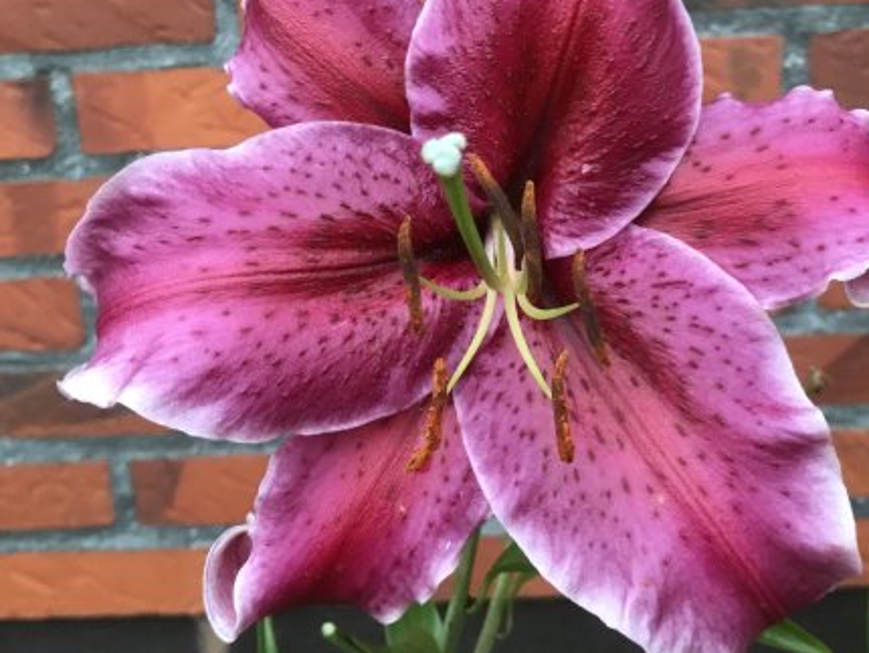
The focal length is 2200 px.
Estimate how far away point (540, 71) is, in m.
0.552
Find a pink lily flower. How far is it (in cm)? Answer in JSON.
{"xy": [512, 269], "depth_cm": 56.2}
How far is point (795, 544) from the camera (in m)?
0.525
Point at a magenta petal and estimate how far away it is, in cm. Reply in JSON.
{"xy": [566, 19], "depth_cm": 54.6}
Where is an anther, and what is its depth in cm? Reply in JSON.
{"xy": [532, 243], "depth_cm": 54.6}
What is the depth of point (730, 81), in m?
1.090
